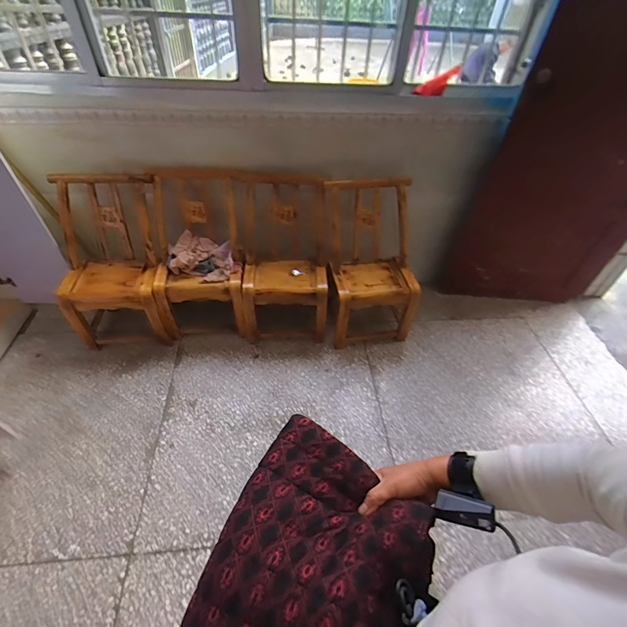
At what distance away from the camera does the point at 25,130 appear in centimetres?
130.2

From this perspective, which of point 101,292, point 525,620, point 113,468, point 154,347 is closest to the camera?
point 525,620

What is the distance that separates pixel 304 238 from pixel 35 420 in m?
1.394

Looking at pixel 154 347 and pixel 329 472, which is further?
pixel 154 347

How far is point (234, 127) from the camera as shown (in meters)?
1.385

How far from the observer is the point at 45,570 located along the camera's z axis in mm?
1096

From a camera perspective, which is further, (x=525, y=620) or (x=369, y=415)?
(x=369, y=415)

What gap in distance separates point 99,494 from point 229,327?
876mm

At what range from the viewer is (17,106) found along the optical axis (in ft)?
4.129

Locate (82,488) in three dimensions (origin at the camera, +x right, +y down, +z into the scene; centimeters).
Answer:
(-85.9, 65.1, 126.5)

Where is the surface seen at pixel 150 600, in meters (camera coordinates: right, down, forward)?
(-0.510, 0.895, 1.063)

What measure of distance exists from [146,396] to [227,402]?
36.4 cm

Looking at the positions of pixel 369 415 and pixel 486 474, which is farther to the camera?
pixel 369 415

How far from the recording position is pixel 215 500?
4.118 ft

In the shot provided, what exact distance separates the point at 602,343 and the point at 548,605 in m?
1.996

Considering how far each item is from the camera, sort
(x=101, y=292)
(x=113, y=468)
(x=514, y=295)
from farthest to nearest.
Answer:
1. (x=514, y=295)
2. (x=101, y=292)
3. (x=113, y=468)

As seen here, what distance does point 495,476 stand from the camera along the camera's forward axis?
0.434 meters

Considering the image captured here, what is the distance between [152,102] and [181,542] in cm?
162.0

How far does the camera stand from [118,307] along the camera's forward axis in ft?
4.922

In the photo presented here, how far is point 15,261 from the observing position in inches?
61.76

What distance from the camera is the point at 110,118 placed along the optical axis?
1.336m

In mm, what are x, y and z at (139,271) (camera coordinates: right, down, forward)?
(-799, -191, 1565)

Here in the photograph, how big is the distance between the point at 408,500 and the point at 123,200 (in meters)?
1.567
